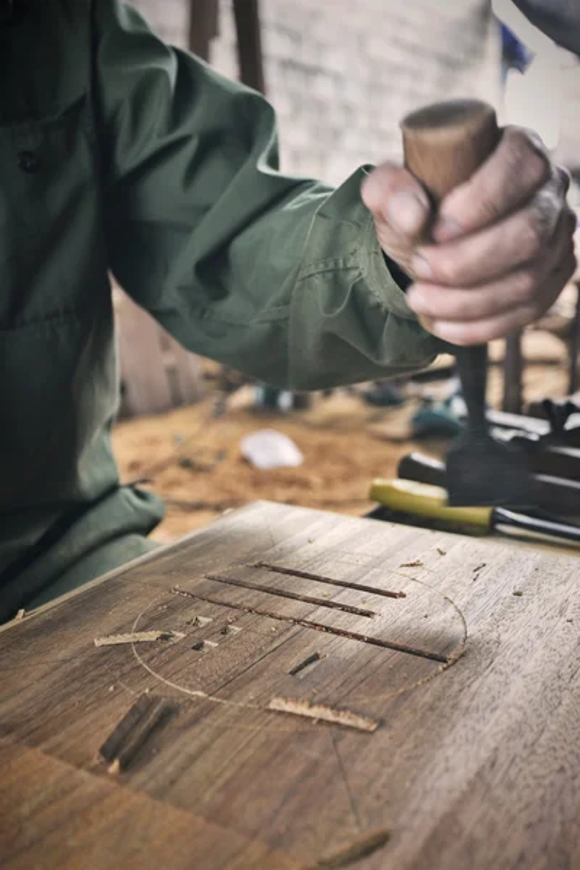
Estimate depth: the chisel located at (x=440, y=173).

60.8 cm.

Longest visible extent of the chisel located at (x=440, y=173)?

22.3 cm.

